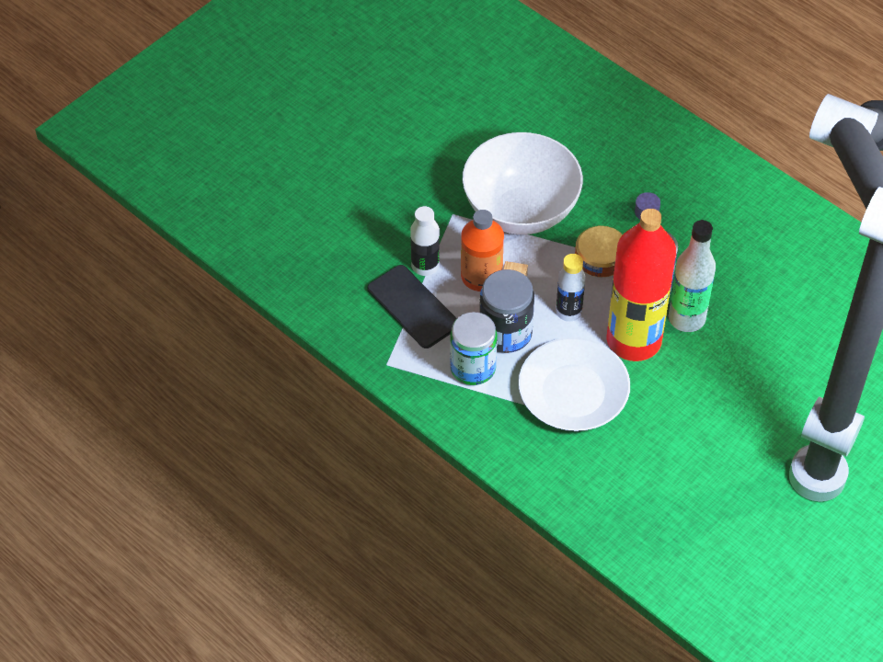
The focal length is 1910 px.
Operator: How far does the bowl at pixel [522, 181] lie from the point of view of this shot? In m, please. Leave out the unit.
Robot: 3.20
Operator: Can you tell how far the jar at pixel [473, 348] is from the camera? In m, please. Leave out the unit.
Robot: 2.89
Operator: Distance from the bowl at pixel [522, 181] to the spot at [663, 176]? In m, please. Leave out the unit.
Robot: 0.24
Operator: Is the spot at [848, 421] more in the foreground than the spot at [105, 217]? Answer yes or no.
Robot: Yes
